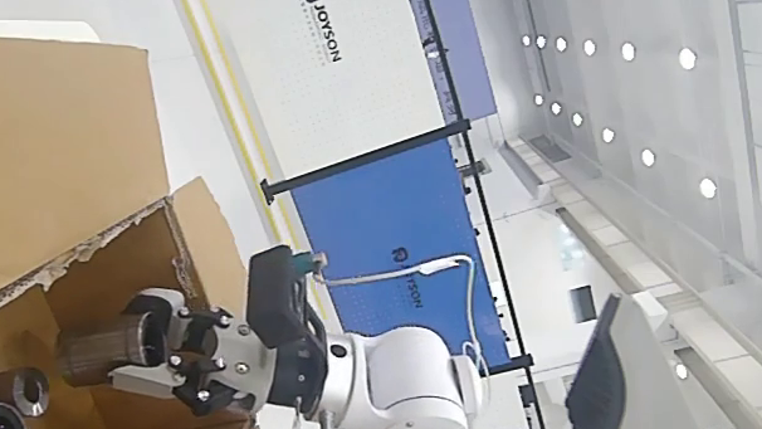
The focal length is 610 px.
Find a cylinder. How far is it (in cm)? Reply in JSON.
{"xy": [84, 354], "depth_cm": 46.8}
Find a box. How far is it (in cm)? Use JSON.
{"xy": [6, 165], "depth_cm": 30.0}
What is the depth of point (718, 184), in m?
6.12
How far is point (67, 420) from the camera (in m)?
0.55
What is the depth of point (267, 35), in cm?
297.2
